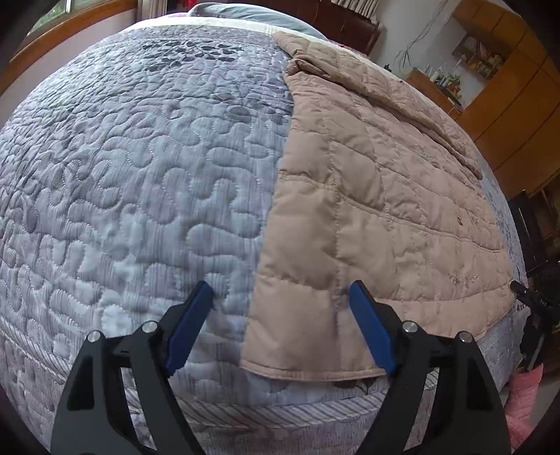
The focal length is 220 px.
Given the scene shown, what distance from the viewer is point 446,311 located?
13.6 centimetres

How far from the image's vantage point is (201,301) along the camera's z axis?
91 mm

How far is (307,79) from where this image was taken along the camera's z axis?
208 millimetres

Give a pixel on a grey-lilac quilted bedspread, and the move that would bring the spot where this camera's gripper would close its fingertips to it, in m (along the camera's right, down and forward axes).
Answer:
[122, 174], offset (-0.112, -0.074, -0.013)

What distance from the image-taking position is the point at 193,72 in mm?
192

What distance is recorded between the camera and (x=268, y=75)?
0.23 meters

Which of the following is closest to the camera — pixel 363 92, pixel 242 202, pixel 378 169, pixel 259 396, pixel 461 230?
pixel 259 396

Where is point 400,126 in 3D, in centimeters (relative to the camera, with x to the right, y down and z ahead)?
(17.0, -14.8, 24.9)

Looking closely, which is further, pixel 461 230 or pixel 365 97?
pixel 365 97

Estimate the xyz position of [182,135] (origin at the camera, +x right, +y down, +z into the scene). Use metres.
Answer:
(-0.079, -0.075, 0.146)

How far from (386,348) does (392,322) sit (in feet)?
0.04

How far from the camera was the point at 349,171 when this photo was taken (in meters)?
0.15

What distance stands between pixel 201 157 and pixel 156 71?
7.08 inches

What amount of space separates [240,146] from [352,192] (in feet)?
0.30

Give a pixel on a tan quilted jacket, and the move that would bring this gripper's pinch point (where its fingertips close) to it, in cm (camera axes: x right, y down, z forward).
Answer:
[368,195], offset (6.3, -6.0, 1.7)

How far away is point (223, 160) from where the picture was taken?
0.482 ft

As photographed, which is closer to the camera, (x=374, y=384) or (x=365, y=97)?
(x=374, y=384)

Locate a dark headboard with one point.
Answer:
(350, 25)

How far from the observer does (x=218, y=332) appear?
10.4 cm

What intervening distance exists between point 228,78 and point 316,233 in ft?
0.71
